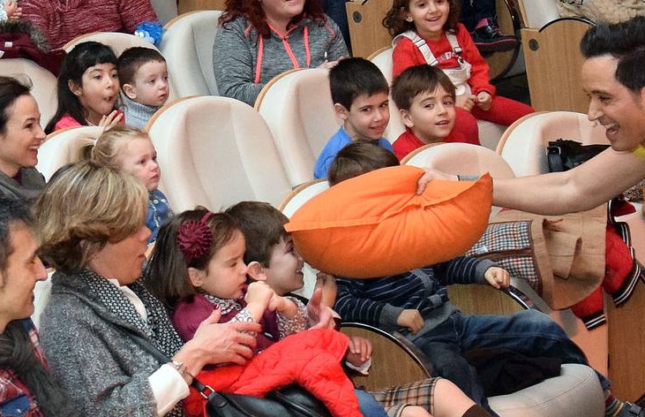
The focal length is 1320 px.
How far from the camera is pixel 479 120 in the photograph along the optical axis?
16.5 ft

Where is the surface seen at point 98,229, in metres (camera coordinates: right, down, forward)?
(-0.42, 0.04, 2.46)

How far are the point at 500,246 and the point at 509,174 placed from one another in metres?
0.37

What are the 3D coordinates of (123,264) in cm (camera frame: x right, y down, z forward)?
(-38, 11, 250)

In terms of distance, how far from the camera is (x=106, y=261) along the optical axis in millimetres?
2483

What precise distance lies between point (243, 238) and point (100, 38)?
2.13 metres

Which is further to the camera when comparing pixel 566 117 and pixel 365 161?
pixel 566 117

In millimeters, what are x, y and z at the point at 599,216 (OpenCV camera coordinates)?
(715, 20, 3418)

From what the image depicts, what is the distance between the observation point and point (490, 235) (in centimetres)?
346

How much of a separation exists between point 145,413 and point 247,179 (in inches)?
66.4

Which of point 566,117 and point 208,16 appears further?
point 208,16

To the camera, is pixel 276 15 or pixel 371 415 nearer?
pixel 371 415

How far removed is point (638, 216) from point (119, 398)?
6.11 ft

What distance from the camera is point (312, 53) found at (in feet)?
16.0

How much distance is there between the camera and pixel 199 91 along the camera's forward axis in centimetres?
490

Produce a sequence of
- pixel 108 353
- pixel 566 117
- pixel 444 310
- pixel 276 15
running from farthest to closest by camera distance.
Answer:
1. pixel 276 15
2. pixel 566 117
3. pixel 444 310
4. pixel 108 353

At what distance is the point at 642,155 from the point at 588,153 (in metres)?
1.07

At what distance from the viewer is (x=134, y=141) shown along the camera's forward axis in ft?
11.1

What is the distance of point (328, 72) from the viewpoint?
434 cm

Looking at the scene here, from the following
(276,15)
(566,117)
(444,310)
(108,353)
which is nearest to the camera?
(108,353)

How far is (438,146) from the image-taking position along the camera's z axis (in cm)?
362

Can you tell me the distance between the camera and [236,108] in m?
3.98

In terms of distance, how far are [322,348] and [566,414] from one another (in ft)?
2.74
